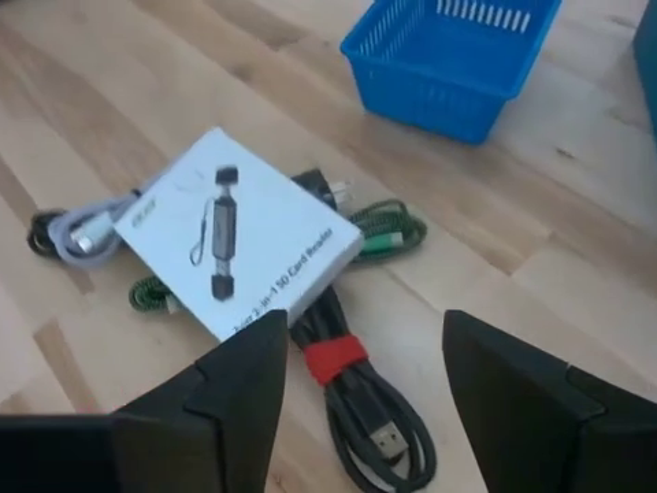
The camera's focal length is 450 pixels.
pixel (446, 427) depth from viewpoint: 21.7 centimeters
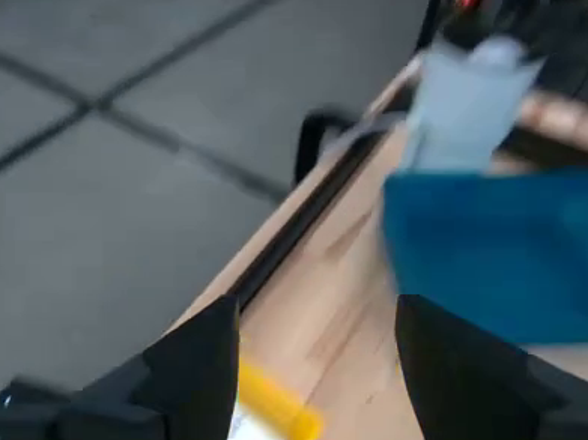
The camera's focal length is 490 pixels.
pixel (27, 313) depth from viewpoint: 138.4 centimeters
